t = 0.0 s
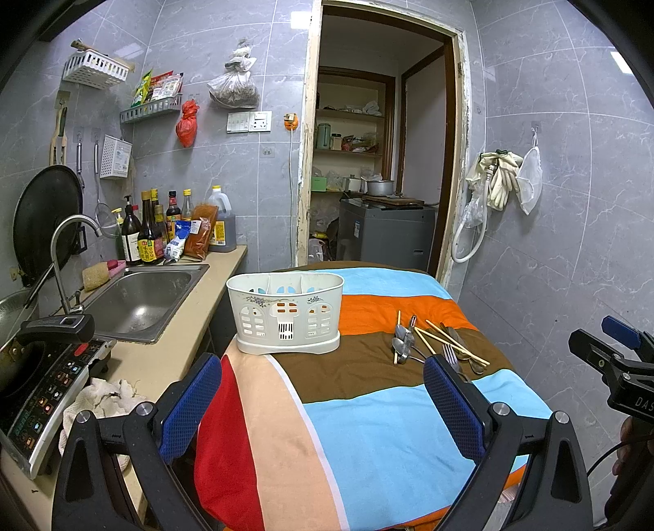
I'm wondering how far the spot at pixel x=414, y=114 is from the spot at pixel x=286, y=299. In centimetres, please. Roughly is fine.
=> 197
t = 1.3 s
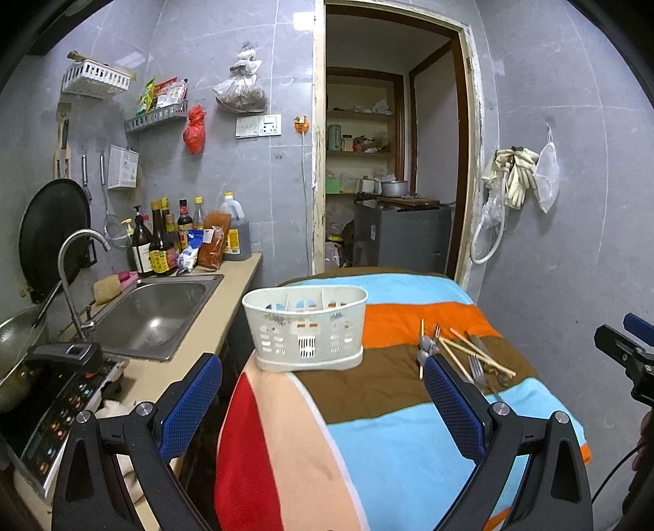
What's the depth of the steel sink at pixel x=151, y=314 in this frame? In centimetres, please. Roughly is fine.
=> 72
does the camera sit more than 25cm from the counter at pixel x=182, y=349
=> Yep
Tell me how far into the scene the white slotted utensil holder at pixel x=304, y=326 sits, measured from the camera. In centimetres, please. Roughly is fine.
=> 35
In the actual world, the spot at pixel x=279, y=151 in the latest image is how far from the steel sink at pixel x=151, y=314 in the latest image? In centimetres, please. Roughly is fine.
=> 74
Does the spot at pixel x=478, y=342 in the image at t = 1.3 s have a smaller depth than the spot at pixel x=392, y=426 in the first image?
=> Nope
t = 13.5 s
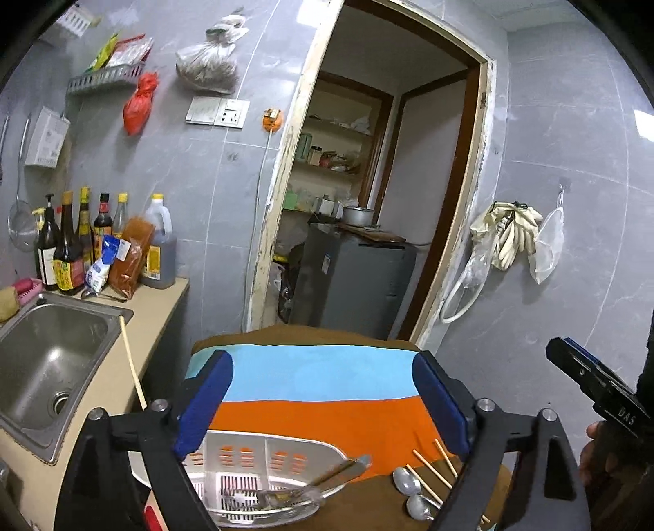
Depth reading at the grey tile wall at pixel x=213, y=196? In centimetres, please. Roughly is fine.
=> 62
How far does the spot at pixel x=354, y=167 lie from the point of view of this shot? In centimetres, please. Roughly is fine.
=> 193
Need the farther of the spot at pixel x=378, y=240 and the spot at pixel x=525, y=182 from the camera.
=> spot at pixel x=378, y=240
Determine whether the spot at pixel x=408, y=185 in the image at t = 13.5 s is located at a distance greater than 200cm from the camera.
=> Nope
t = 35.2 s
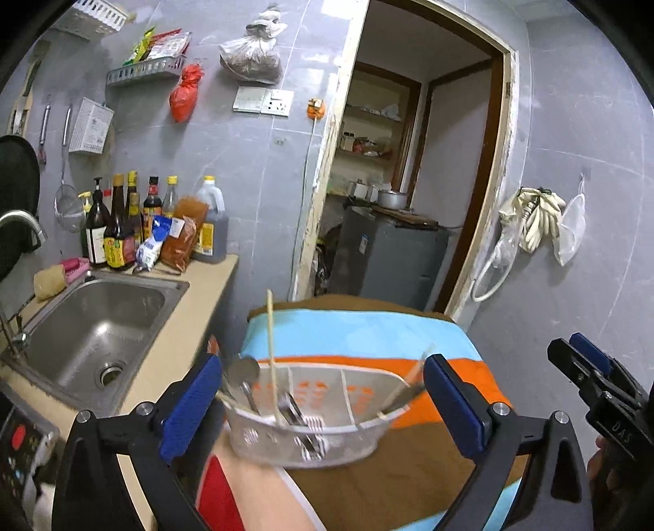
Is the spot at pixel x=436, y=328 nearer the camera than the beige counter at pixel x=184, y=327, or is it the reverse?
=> beige counter at pixel x=184, y=327
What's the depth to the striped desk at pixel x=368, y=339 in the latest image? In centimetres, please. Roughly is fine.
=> 50
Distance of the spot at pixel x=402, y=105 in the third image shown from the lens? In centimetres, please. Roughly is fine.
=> 157
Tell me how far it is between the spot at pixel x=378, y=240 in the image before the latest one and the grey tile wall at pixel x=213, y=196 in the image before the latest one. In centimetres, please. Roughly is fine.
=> 90
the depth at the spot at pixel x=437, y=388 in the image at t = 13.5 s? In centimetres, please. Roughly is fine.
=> 9
